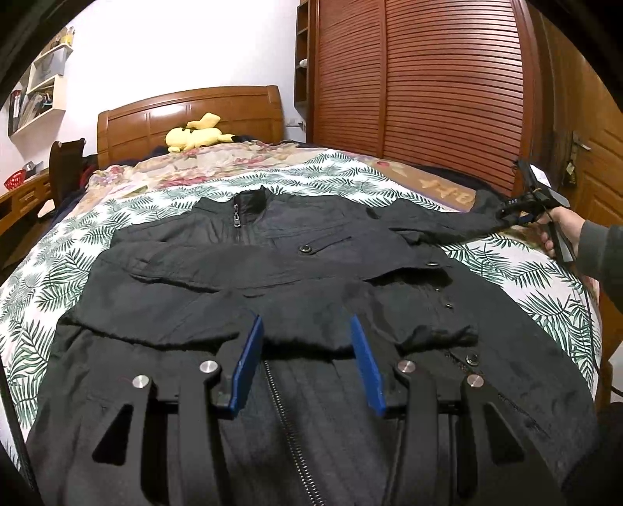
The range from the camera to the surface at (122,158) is 46 in.
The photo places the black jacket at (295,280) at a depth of 10 in.
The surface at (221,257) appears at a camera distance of 11 in.
